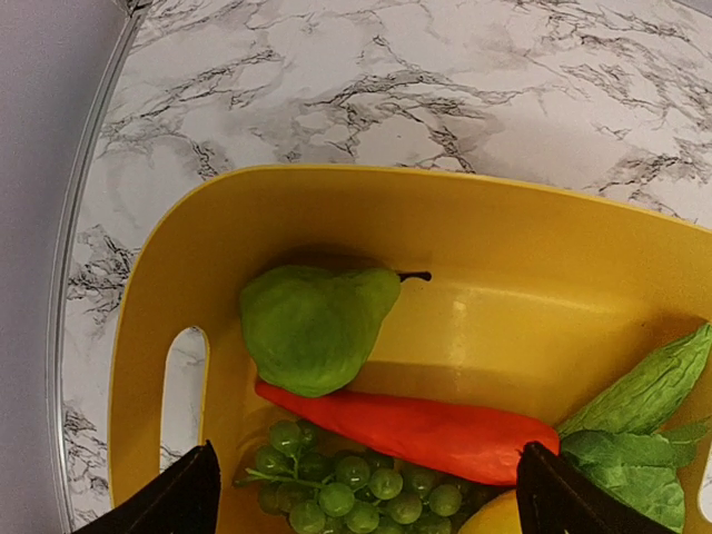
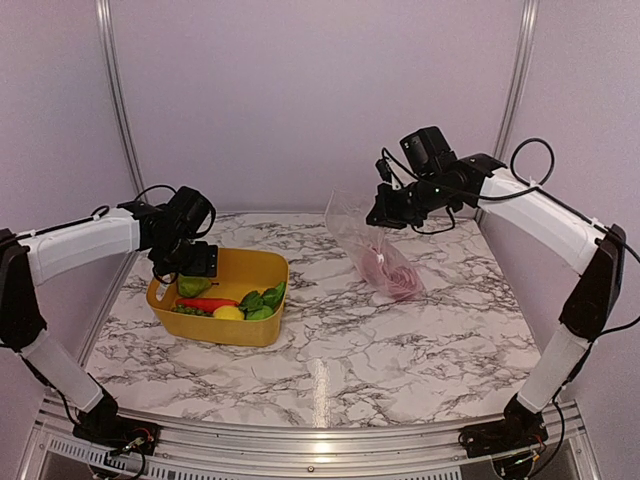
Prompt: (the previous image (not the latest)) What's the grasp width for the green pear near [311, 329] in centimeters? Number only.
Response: 6.7

